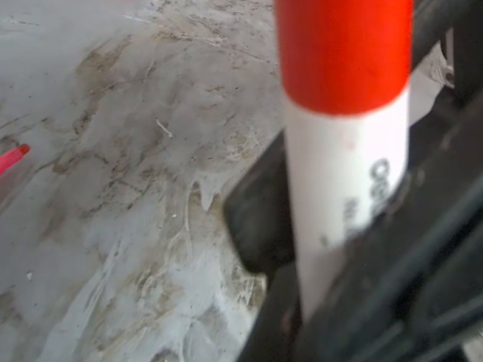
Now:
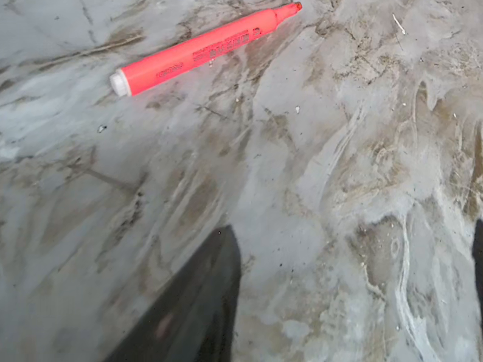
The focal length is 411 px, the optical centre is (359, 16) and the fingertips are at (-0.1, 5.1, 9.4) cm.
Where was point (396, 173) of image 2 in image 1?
[167, 298]
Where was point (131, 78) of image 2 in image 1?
out of view
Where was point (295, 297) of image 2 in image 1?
out of view
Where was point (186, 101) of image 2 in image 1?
out of view
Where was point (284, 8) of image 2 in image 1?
[2, 158]
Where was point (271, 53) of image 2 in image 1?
out of view
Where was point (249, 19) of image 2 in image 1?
out of view
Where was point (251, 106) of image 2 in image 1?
out of view
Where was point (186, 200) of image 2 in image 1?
out of view
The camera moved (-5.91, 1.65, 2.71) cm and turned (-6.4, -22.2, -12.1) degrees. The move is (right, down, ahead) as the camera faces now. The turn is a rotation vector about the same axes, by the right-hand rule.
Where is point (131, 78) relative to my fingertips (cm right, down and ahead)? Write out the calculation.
Match in image 1: out of view, so can't triangulate
Depth ≈ 21.5 cm
Right of the camera ≈ -11.9 cm
Down from the camera ≈ 3.0 cm
From the fingertips = (right, down, depth) - fingertips = (-11.9, 3.0, 21.5) - (-0.1, 5.1, 9.4) = (-11.8, -2.1, 12.1) cm
Between the fingers? no
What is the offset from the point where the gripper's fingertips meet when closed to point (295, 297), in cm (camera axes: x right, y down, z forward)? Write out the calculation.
Match in image 1: out of view, so can't triangulate
Depth ≈ 20.1 cm
Right of the camera ≈ -3.1 cm
Down from the camera ≈ 12.8 cm
From the fingertips = (right, down, depth) - fingertips = (-3.1, 12.8, 20.1) - (-0.1, 5.1, 9.4) = (-3.0, 7.7, 10.7) cm
Between the fingers? no
